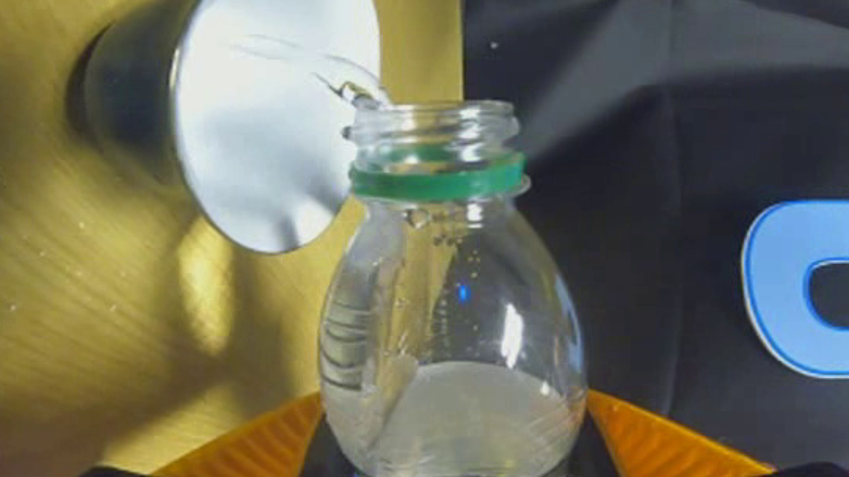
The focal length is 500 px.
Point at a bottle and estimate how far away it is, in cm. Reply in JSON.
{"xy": [451, 328], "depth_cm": 8.7}
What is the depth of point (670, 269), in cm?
52.8
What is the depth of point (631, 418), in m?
0.108
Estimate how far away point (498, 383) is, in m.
0.089
